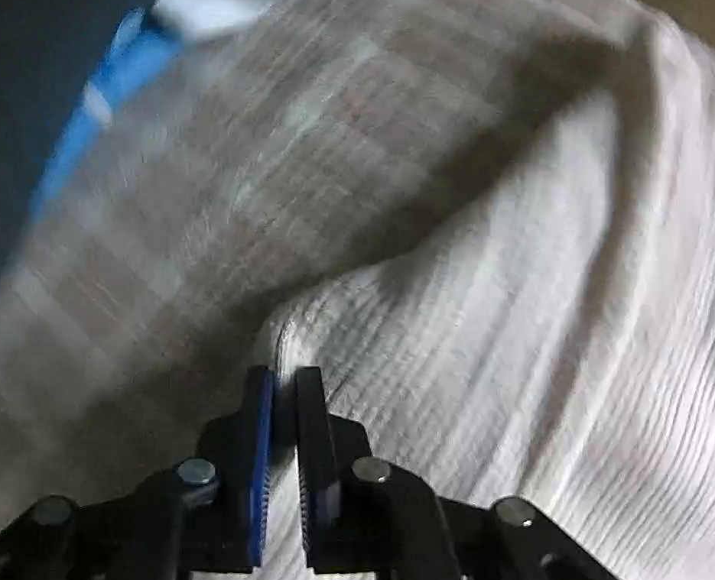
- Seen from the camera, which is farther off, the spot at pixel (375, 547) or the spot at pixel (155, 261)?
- The spot at pixel (155, 261)
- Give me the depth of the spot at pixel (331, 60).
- ~0.177 metres
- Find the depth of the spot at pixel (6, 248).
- ~0.154 metres
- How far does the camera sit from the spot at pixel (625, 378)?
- ~0.135 metres
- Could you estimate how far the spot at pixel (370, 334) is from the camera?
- ~0.136 metres
